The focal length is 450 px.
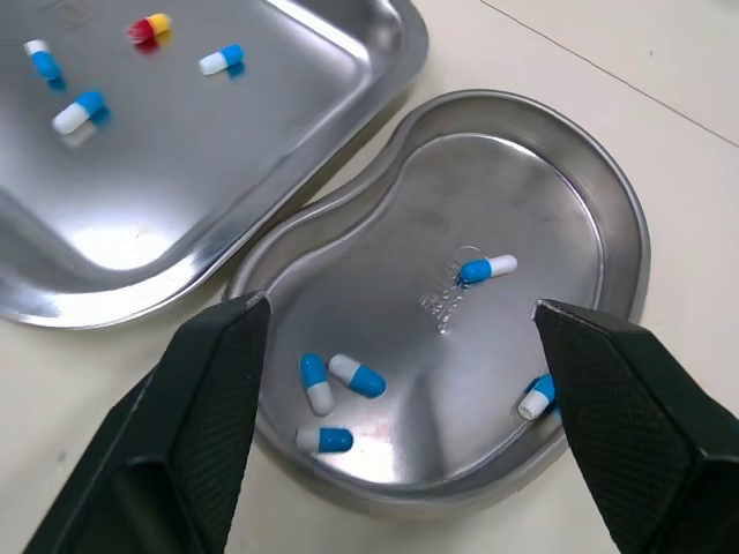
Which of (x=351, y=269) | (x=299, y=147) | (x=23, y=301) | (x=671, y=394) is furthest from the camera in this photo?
(x=299, y=147)

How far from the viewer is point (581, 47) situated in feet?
0.822

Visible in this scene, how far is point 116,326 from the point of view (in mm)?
147

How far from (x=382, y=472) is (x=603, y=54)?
0.825ft

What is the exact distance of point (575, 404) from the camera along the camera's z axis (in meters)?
0.085

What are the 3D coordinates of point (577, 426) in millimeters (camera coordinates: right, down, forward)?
(39, 27, 84)

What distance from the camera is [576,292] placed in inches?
7.14

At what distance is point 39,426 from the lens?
0.434 feet

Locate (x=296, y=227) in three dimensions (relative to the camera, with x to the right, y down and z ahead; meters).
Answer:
(-0.025, -0.018, 0.157)

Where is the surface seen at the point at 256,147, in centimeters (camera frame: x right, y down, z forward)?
(-4.7, -5.5, 18.8)

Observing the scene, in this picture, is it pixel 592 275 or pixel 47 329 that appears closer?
pixel 47 329

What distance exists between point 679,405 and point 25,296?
0.524 feet

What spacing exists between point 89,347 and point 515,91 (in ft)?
0.707

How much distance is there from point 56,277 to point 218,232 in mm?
55

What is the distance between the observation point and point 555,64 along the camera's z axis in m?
0.240

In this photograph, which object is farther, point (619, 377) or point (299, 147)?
point (299, 147)

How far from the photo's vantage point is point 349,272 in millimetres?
168

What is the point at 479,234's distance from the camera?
7.34 inches

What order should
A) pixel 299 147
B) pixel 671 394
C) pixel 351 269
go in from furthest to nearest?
pixel 299 147, pixel 351 269, pixel 671 394

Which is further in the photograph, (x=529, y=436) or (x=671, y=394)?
(x=529, y=436)

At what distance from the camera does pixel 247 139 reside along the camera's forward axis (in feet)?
0.624

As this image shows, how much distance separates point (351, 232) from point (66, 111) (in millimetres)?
124

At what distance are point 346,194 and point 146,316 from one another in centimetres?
7.9
